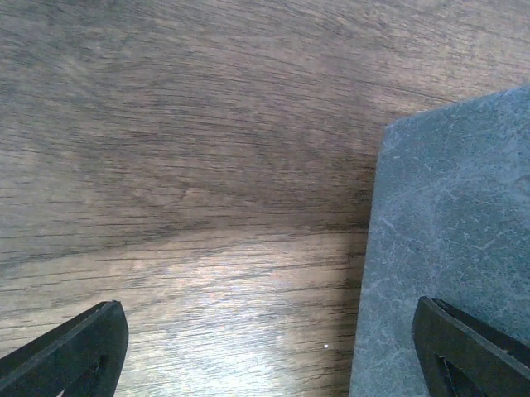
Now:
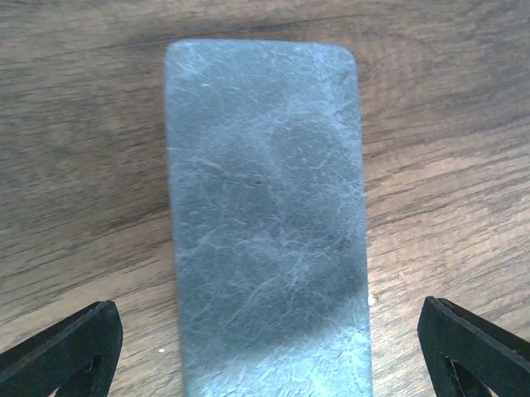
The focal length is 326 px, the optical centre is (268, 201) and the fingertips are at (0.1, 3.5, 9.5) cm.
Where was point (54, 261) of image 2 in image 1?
[275, 242]
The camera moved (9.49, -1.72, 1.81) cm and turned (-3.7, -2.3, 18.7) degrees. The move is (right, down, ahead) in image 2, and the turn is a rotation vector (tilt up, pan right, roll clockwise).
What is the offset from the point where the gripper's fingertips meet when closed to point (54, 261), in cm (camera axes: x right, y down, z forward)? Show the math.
Match in image 1: (275, 242)
Lens distortion: small
Without the rotation = (275, 242) rotated by (3.7, 2.3, -18.7) degrees = (297, 215)
Disparity in x = 297 − 54 = 243 px
Pixels from centre = 297 − 268 = 29 px
Depth = (focal length × move right − pixels from centre × move ahead) / disparity = (326 × 9.49 − 29 × 1.81) / 243 = (3093.74 − 52.49) / 243 = 3041.25 / 243 = 12.5 cm
Right of the camera = (x − centre x) × depth / focal length = (54 − 268) × 12.5 / 326 = -8.2 cm
Down from the camera = (y − centre y) × depth / focal length = (261 − 201) × 12.5 / 326 = 2.3 cm
From the fingertips = (right, down, depth) − fingertips = (-8.2, 2.3, 12.5) − (0.1, 3.5, 9.5) = (-8.3, -1.2, 3.0) cm
Would the fingertips close on that exact spot? no
